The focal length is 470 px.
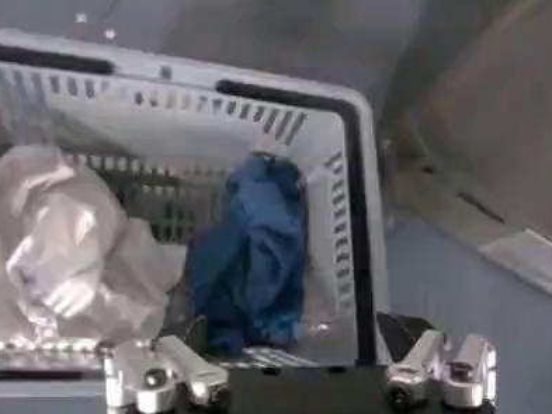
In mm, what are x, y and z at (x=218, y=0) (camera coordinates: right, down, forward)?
(-98, -350, 794)

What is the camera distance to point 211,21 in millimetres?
775

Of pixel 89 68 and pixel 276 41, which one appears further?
pixel 276 41

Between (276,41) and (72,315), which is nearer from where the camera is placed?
(72,315)

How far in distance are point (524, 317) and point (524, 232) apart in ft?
0.63

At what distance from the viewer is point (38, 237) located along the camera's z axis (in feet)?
1.54

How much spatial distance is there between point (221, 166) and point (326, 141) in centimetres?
15.9

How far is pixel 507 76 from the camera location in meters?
0.55

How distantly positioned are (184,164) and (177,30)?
268 millimetres

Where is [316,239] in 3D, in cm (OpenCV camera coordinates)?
(4.7, 3.8, 53.7)

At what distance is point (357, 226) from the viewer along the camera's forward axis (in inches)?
18.06

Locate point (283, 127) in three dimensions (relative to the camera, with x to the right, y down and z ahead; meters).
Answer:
(0.008, -0.091, 0.531)

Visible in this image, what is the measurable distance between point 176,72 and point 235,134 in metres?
0.11

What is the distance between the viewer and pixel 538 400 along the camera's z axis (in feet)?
2.34

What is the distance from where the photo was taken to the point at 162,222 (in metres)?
0.62

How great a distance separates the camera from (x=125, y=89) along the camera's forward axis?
0.47m

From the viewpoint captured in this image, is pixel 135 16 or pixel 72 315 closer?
pixel 72 315

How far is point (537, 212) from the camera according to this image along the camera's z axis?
613 mm

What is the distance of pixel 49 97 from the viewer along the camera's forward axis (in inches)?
18.80

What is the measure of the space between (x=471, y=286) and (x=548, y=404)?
0.708 feet

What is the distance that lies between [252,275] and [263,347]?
0.292ft
